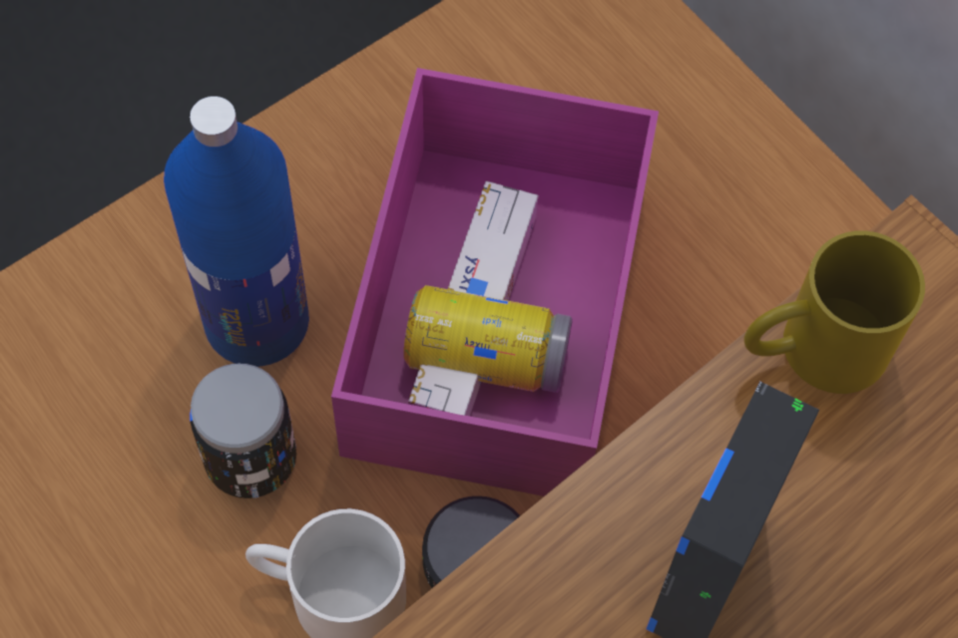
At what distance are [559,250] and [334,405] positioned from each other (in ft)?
0.917

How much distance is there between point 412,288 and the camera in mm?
1455

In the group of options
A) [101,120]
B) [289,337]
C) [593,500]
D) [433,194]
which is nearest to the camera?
[593,500]

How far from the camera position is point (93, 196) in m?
2.302

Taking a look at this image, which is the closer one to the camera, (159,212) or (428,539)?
(428,539)

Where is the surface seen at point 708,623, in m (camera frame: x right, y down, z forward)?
(0.129, 0.172, 0.976)

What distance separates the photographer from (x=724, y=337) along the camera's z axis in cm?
144.4

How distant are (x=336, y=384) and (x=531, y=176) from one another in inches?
12.49

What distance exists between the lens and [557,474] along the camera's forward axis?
52.36 inches

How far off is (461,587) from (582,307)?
1.471 ft

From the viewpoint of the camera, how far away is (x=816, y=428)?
3.609 feet

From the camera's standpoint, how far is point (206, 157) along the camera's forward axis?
1.182 m

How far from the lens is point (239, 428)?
1.283 m

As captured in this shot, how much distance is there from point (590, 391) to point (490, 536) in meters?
0.163

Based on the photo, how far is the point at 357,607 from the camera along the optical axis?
52.40 inches

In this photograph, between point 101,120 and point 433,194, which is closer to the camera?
point 433,194

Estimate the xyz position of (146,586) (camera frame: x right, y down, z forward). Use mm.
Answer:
(-258, 208, 1339)
